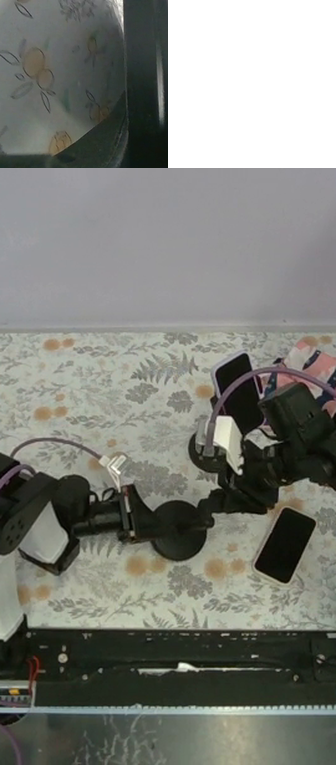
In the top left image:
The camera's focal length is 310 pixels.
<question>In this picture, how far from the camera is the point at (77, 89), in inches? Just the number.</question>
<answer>6.5</answer>
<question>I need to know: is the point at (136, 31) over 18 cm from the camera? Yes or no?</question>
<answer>No.</answer>
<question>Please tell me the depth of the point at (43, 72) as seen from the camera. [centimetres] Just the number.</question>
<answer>14.5</answer>
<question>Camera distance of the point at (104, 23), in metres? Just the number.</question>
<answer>0.184</answer>
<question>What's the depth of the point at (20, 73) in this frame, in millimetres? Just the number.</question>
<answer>135</answer>
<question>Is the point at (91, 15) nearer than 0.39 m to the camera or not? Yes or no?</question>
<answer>Yes.</answer>
